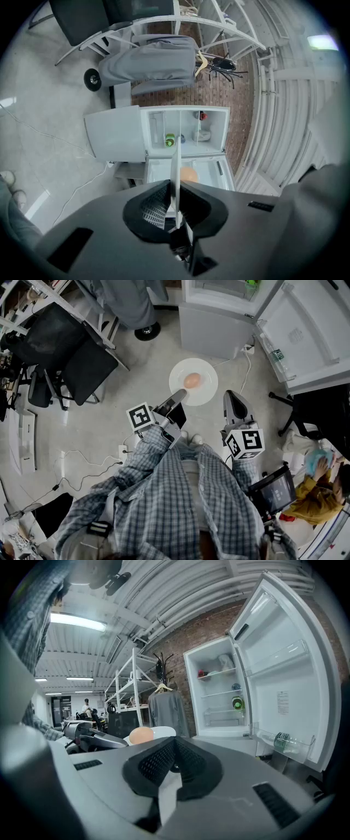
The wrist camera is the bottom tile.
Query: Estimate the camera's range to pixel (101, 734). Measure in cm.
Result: 14.2 centimetres.
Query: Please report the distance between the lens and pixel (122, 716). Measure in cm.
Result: 119.5 centimetres.
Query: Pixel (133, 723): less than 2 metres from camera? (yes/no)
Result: Yes.
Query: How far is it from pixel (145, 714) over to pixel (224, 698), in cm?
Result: 195.3 centimetres.
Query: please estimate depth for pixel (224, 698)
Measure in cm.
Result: 94.2 centimetres.
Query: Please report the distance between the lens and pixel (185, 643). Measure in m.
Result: 1.343 metres.
